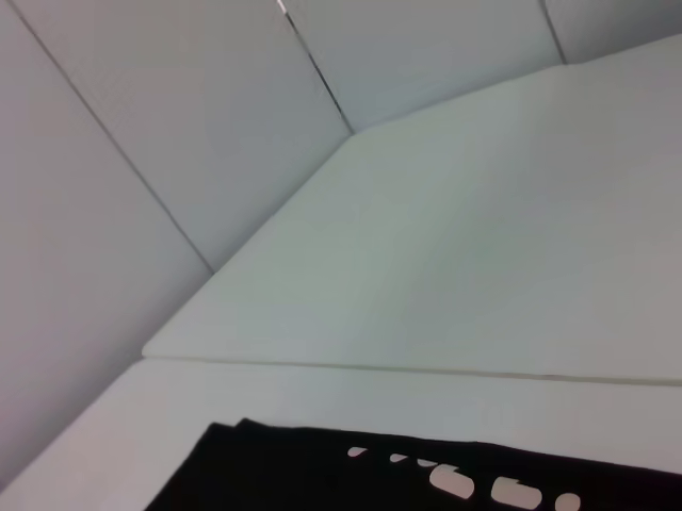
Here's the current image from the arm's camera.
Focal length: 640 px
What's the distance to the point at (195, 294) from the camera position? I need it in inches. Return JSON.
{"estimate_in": 39}

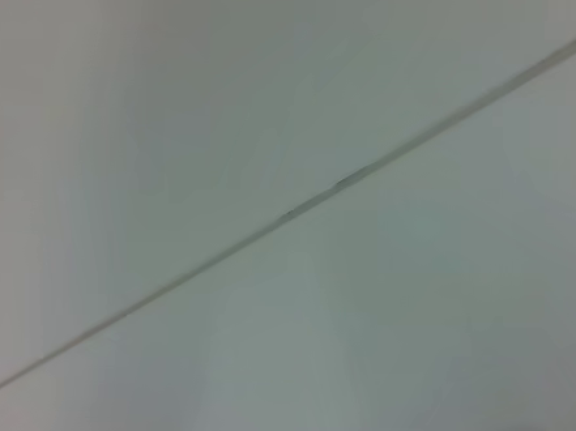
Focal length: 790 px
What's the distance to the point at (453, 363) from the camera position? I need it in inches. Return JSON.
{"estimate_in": 10}

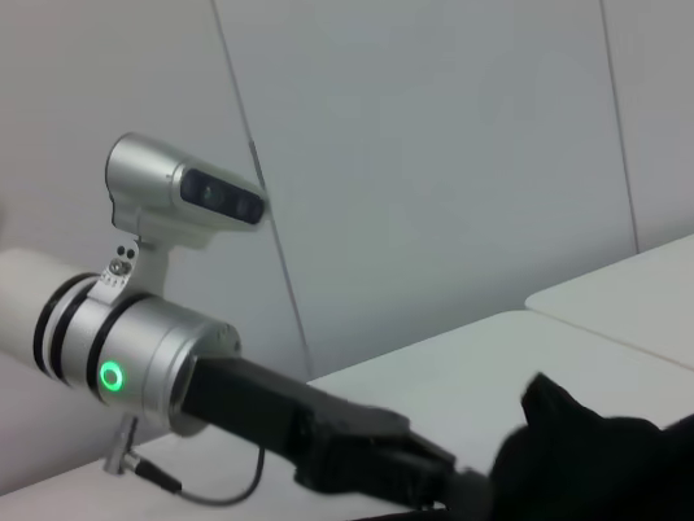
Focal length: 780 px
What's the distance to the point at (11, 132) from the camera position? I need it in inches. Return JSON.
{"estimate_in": 27}

